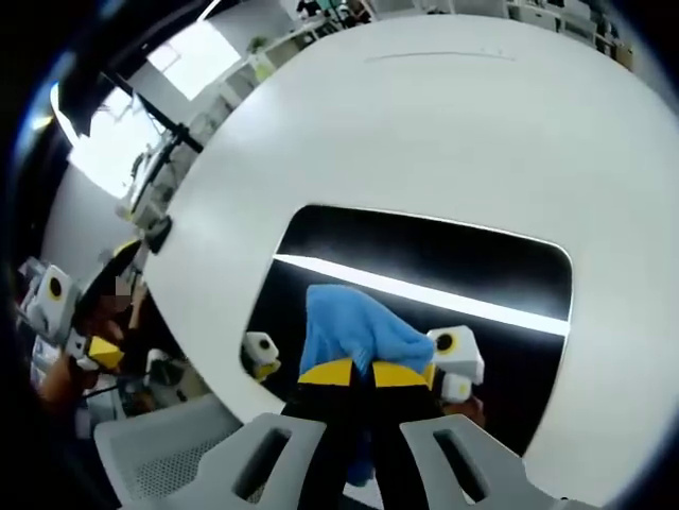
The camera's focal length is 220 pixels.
What's the distance from my viewpoint to the spot at pixel (231,156)? Answer in millimeters. A rough figure will do. Answer in a sentence. I'd say 350 mm.
Guess how far the spot at pixel (387,204) is from the lens. Answer in millimeters. A rough figure will do. Tell me briefly. 170 mm from the camera.
Which is the more distant of the spot at pixel (196,131) and the spot at pixel (232,174)? Tell me briefly. Probably the spot at pixel (196,131).
Any idea how far the spot at pixel (196,131) is from the spot at pixel (231,156)? Answer in millimeters. A rough figure will do. Tell me briefly. 4565 mm
Which of these two is further from the camera: the spot at pixel (421,164), the spot at pixel (238,87)? Answer in a sentence. The spot at pixel (238,87) is more distant.
Tell me how far it is between the spot at pixel (387,204) and the spot at pixel (238,87). Answer in millimeters. A rough figure will do. Tell me briefly. Looks like 5041 mm.
What's the depth to the spot at pixel (413,265)? Answer in millimeters. A rough figure will do. Answer in a sentence. That's 139 mm.
